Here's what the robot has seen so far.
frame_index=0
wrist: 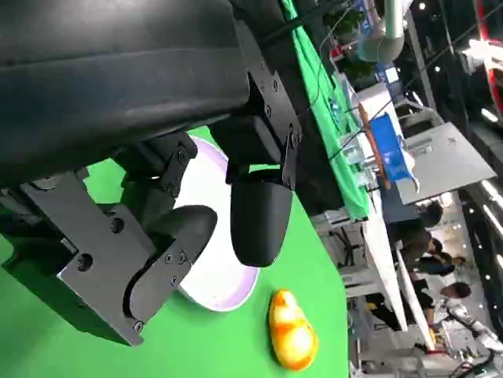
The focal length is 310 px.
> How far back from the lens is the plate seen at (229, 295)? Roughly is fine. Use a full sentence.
The camera sees the plate seen at (229, 295) at a depth of 0.4 m.
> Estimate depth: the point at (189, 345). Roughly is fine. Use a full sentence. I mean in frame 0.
The distance between the lens and the point at (189, 345) is 0.3 m.
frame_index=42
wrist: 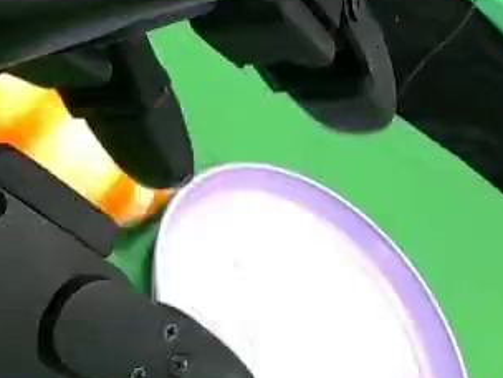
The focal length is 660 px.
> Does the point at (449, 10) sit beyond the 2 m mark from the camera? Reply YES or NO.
NO
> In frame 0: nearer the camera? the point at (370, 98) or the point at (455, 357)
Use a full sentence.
Between the point at (455, 357) and the point at (370, 98), the nearer to the camera turns out to be the point at (370, 98).
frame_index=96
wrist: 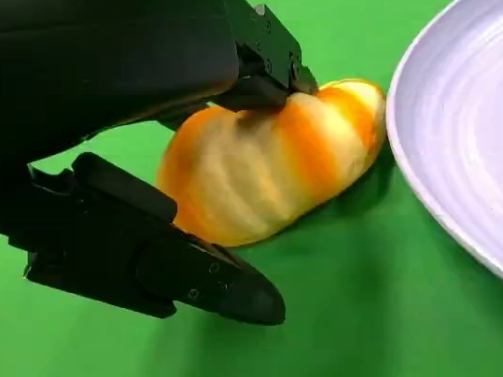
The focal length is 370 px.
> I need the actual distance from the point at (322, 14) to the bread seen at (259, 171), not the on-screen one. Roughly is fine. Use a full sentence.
The distance from the point at (322, 14) to the bread seen at (259, 171) is 0.2 m.
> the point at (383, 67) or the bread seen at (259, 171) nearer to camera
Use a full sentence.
Between the point at (383, 67) and the bread seen at (259, 171), the one that comes first in depth is the bread seen at (259, 171).
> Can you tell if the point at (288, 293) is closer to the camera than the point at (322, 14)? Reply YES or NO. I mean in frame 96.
YES
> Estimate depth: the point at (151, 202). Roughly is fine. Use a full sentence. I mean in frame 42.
Relative to the camera, the point at (151, 202) sits at a depth of 0.3 m.
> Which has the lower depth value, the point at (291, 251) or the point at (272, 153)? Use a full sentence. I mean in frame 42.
In the depth comparison of the point at (291, 251) and the point at (272, 153), the closer one is the point at (291, 251).
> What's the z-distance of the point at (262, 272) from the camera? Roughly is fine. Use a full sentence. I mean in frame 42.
Along the camera's viewing axis, the point at (262, 272) is 0.4 m out.
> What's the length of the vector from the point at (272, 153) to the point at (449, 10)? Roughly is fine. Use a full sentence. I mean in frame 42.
The distance separating the point at (272, 153) and the point at (449, 10) is roughly 0.5 m.
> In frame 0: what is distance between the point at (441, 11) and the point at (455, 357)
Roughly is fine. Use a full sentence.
Between the point at (441, 11) and the point at (455, 357), the distance is 4.4 m.
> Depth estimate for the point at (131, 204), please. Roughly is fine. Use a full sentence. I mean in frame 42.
Measured from the camera, the point at (131, 204) is 0.3 m away.
